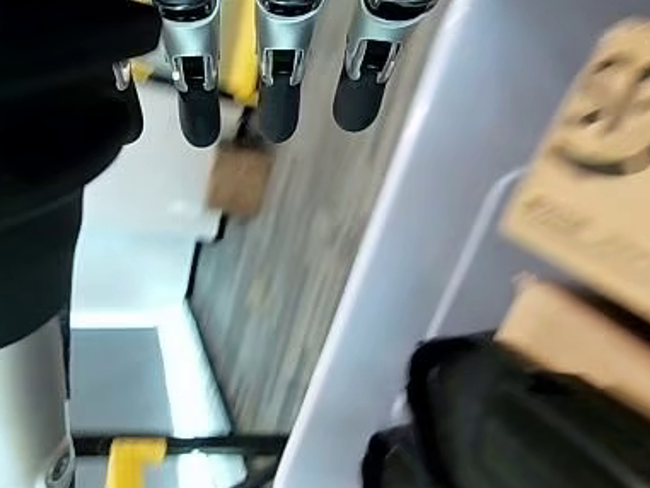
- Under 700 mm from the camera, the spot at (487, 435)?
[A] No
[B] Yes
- [B]
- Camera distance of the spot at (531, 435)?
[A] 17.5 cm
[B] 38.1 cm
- [B]
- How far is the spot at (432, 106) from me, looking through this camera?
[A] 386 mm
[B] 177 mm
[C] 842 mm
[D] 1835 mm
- [A]
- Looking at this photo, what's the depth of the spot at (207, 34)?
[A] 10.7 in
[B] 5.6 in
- [B]
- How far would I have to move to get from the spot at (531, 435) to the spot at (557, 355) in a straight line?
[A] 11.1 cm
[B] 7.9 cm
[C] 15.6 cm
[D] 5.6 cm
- [D]
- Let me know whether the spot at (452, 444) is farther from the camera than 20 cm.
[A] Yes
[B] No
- [A]
